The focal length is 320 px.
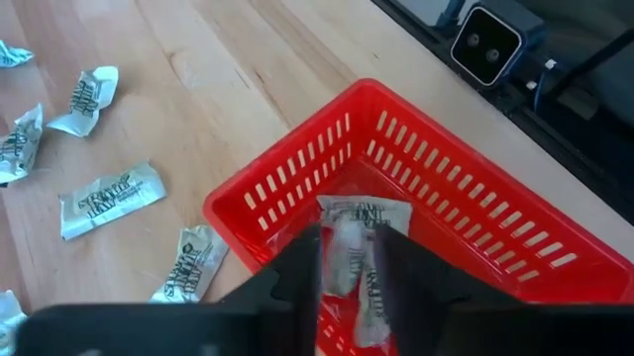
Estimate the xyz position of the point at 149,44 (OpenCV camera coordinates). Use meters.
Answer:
(-0.142, -0.113, 0.264)

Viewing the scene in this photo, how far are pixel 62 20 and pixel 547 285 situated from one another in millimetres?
405

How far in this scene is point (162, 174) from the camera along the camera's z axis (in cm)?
20.9

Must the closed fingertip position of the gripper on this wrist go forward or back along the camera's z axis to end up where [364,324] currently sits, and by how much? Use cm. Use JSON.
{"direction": "forward", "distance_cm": 4.6}

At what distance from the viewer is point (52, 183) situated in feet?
0.671

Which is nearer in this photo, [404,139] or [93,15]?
[404,139]

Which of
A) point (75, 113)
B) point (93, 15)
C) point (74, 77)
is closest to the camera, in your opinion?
point (75, 113)

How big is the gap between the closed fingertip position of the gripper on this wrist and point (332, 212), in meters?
0.080

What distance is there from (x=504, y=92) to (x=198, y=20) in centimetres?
25.9

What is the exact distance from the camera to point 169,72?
25.0 cm

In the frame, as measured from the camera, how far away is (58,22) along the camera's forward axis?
0.274 metres

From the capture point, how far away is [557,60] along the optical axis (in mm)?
447

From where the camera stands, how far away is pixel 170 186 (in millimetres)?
205

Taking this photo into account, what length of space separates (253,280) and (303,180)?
0.384 ft

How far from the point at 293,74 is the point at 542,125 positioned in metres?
0.188

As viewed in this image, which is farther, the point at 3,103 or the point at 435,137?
the point at 3,103

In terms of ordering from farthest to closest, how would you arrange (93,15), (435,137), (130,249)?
1. (93,15)
2. (130,249)
3. (435,137)

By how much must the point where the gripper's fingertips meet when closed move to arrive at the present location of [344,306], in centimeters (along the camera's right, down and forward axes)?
(0.3, 4.7, 6.0)

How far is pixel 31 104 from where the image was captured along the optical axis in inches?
9.19

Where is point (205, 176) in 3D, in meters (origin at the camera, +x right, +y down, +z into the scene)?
(-0.075, -0.003, 0.209)

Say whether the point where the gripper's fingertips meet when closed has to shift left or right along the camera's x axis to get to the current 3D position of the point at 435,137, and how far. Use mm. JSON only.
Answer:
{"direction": "right", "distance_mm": 48}

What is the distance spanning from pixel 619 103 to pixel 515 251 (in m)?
0.398

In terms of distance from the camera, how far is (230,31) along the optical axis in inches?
10.77

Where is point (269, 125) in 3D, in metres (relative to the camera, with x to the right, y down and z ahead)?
(-0.036, -0.040, 0.229)

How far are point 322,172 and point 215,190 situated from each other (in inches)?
2.76

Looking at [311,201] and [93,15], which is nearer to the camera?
[311,201]

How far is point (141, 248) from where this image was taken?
0.186 m
